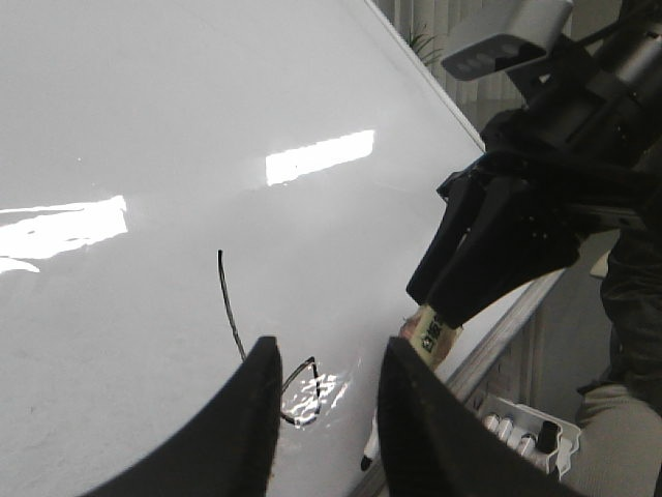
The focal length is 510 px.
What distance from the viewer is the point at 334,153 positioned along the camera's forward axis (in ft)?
1.522

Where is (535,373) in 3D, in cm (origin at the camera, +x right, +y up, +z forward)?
(27.6, -19.7, 69.7)

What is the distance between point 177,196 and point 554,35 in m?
0.229

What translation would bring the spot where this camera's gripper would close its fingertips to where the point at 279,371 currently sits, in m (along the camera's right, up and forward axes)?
(-0.010, 0.004, -0.012)

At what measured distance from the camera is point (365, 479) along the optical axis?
0.970 ft

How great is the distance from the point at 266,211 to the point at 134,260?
10.8cm

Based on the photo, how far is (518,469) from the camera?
0.067 m

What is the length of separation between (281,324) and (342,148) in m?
0.209

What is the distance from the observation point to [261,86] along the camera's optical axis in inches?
17.82

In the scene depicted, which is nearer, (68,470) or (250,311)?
(68,470)

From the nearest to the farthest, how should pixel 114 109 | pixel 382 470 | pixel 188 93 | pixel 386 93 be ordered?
pixel 382 470
pixel 114 109
pixel 188 93
pixel 386 93

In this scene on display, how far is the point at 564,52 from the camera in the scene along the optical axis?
0.798ft

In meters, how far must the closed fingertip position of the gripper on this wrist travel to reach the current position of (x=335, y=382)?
0.216

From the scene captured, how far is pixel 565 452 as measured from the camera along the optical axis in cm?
57.4

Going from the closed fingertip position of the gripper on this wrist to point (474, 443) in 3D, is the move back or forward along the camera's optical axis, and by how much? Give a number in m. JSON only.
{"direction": "back", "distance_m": 0.043}

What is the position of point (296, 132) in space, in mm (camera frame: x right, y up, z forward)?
(-31, 84, 446)

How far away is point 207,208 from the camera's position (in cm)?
33.6

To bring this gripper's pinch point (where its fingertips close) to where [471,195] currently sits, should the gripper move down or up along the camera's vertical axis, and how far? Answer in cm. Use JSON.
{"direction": "up", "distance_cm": 5.1}

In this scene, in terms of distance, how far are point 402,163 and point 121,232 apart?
31.4 centimetres

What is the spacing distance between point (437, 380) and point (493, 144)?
0.204m

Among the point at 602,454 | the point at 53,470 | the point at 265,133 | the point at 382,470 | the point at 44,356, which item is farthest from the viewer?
the point at 602,454

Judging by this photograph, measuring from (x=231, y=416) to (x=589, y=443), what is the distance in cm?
83.8

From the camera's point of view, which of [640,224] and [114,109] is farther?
[114,109]

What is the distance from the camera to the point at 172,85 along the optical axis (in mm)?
379

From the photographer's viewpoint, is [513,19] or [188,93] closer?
[513,19]

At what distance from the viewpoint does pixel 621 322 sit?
2.806 feet

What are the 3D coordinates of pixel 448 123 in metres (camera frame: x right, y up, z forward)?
(0.145, 0.129, 0.634)
